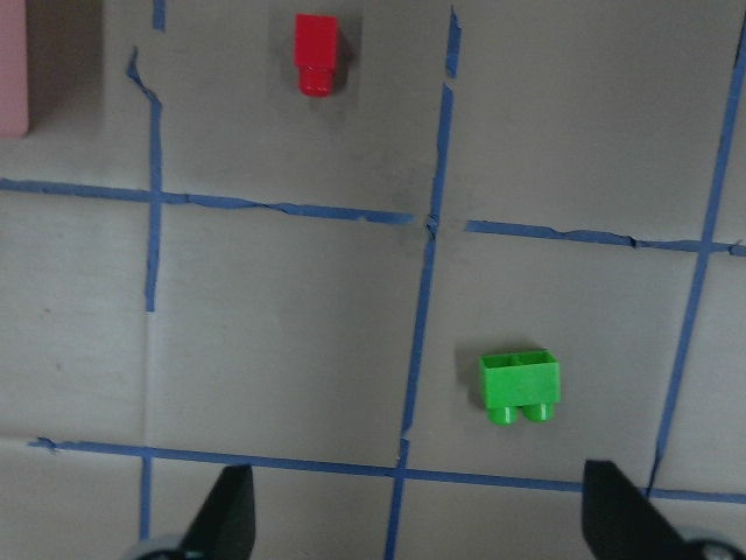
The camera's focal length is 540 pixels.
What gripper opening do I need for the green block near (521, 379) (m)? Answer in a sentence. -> In reality, the green block near (521, 379) is 0.065m wide.
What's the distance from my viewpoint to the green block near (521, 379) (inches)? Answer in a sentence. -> The distance between the lens and the green block near (521, 379) is 18.1in.
